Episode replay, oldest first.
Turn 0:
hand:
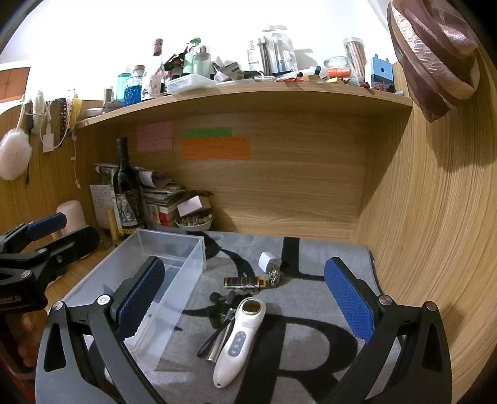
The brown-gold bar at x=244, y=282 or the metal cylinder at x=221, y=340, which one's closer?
metal cylinder
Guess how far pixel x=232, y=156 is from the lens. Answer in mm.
514
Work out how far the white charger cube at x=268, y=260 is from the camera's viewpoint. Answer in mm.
368
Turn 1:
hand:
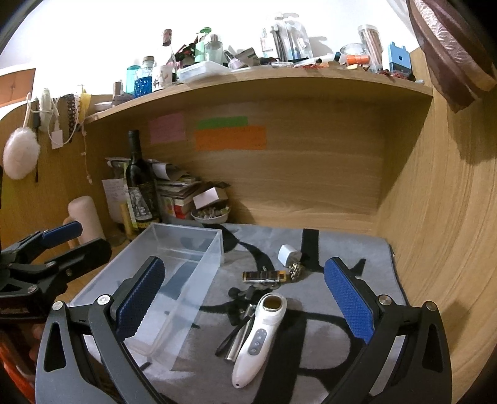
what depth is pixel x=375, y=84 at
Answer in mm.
190
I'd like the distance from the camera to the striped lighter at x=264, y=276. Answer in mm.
327
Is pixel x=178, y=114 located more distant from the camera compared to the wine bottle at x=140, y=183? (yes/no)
Yes
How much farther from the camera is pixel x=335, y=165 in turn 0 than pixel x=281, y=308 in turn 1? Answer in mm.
217
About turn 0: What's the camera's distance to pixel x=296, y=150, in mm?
469
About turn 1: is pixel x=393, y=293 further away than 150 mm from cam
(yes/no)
Yes
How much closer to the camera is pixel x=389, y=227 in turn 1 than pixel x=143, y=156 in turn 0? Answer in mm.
231
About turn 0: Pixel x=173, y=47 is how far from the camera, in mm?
446
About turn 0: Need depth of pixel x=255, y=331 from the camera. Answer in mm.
229
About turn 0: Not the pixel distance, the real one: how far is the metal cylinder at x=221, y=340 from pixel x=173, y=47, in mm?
776
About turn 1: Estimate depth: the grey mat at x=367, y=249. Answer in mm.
360
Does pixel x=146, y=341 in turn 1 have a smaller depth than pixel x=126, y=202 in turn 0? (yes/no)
Yes
